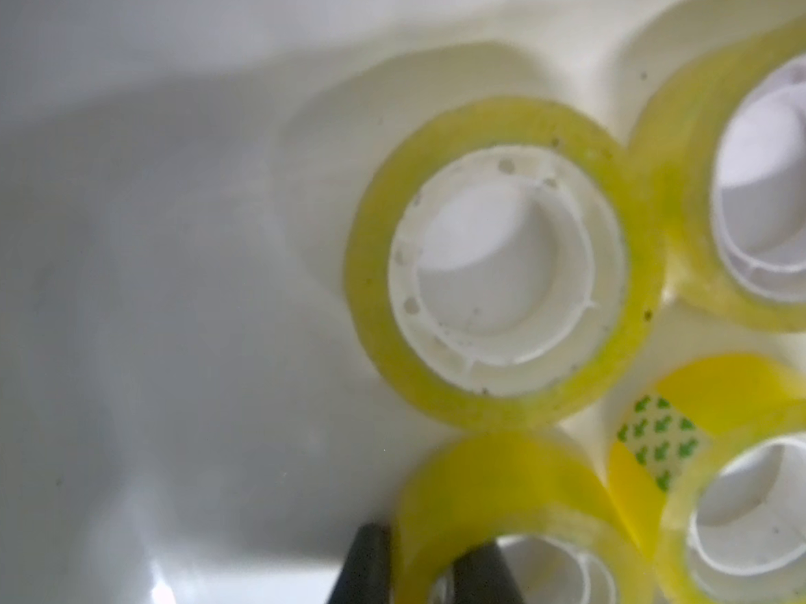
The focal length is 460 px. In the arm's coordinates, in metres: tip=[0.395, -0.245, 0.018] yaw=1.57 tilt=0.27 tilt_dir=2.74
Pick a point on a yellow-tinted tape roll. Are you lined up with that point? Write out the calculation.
Yellow-tinted tape roll: at (761, 562)
Going straight down, the gripper lands at: (416, 544)
Error right in the picture ≈ 0.065 m
Error up in the picture ≈ 0.001 m
Picture right, in the arm's axes = (cos(yaw), sin(yaw)) = (cos(1.57), sin(1.57)) = (0.001, 1.000)
Picture up, in the arm's axes = (-sin(yaw), cos(yaw)) = (-1.000, 0.001)
Move = error right * picture right + error up * picture up = 0.065 * (0.001, 1.000) + 0.001 * (-1.000, 0.001) = (-0.001, 0.065) m
New position = tip + move = (0.395, -0.245) + (-0.001, 0.065) = (0.394, -0.180) m
Length of the move = sqrt((-0.001)^2 + 0.065^2) = 0.065 m
Lined up (within 0.02 m)? 0.065 >= 0.02, so no
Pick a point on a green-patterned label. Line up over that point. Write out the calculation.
Green-patterned label: at (661, 436)
Going straight down, the gripper lands at: (416, 544)
Error right in the picture ≈ 0.044 m
Error up in the picture ≈ 0.026 m
Picture right, in the arm's axes = (cos(yaw), sin(yaw)) = (cos(1.57), sin(1.57)) = (0.001, 1.000)
Picture up, in the arm's axes = (-sin(yaw), cos(yaw)) = (-1.000, 0.001)
Move = error right * picture right + error up * picture up = 0.044 * (0.001, 1.000) + 0.026 * (-1.000, 0.001) = (-0.026, 0.044) m
New position = tip + move = (0.395, -0.245) + (-0.026, 0.044) = (0.369, -0.201) m
Length of the move = sqrt((-0.026)^2 + 0.044^2) = 0.051 m
Lined up before the move (within 0.02 m)? 0.051 >= 0.02, so no
